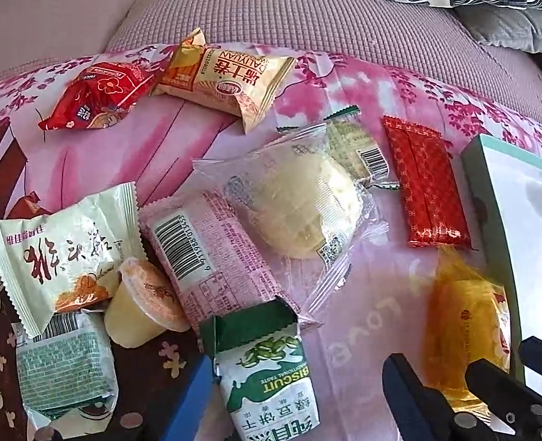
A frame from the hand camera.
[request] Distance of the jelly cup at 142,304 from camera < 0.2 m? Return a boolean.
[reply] True
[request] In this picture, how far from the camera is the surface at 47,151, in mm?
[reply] 201 mm
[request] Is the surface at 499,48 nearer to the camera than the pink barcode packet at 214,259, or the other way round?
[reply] The pink barcode packet at 214,259
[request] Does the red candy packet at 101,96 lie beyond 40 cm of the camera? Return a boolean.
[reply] False
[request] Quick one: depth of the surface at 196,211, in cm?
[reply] 16.1 cm
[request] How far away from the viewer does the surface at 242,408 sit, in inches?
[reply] 4.6 in
